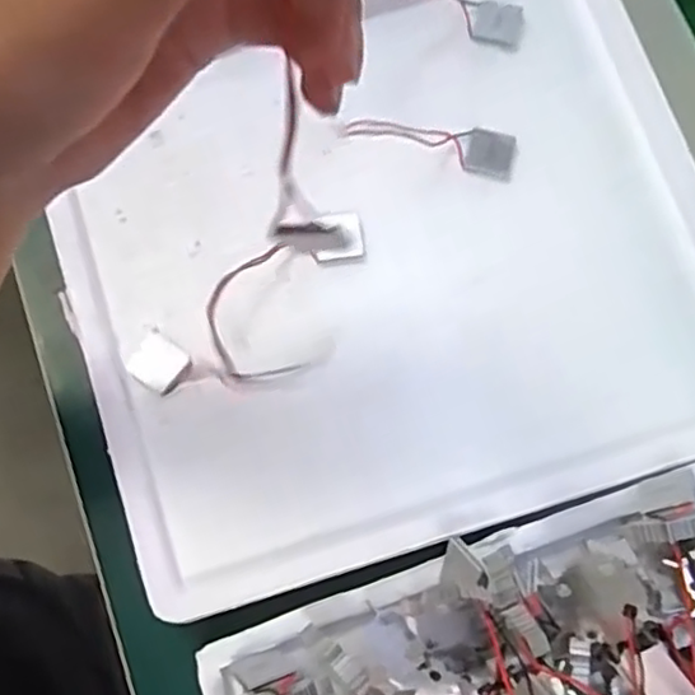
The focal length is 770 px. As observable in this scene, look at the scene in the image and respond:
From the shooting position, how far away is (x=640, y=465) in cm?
30.7

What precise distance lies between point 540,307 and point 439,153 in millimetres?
81

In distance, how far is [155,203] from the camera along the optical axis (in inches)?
13.89

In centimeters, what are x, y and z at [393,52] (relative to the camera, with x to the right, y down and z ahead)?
(2.1, -13.4, 38.0)

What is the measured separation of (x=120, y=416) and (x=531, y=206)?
203 mm

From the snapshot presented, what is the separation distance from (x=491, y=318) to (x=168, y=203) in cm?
15.3

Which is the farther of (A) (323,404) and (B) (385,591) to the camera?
(A) (323,404)

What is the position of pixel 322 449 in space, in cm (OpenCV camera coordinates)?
(-1.1, 4.5, 32.1)

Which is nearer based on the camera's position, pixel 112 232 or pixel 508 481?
pixel 508 481

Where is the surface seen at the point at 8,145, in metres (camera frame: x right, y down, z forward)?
(-0.082, -0.047, 0.192)

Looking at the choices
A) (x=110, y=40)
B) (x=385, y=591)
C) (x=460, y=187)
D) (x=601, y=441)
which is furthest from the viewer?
(x=460, y=187)

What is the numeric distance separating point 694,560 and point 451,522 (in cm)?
9.0

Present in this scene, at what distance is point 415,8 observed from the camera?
38.1 cm

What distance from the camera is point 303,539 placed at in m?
0.306

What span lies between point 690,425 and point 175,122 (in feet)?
0.862

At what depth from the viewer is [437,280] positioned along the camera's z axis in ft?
1.132

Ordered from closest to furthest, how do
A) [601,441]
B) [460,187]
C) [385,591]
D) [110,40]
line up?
[110,40] → [385,591] → [601,441] → [460,187]

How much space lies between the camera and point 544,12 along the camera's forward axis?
0.380 metres

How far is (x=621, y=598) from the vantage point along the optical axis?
26.2 centimetres

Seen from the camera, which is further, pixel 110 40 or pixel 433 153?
pixel 433 153

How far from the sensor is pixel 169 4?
6.76 inches

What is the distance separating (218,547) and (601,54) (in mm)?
278

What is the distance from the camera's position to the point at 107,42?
0.572ft
